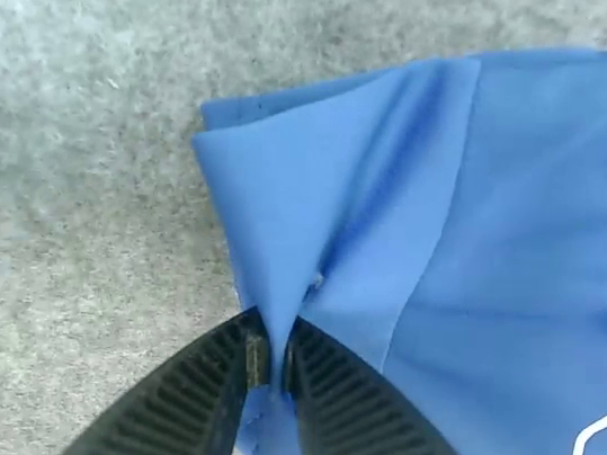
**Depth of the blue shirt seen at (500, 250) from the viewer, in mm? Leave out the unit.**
146

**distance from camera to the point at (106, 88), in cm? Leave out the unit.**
13.7

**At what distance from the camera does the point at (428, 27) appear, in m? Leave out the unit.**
0.132

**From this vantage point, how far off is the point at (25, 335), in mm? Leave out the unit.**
172

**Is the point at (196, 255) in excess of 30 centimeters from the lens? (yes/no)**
No

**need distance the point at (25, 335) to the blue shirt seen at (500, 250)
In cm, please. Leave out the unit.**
15.6

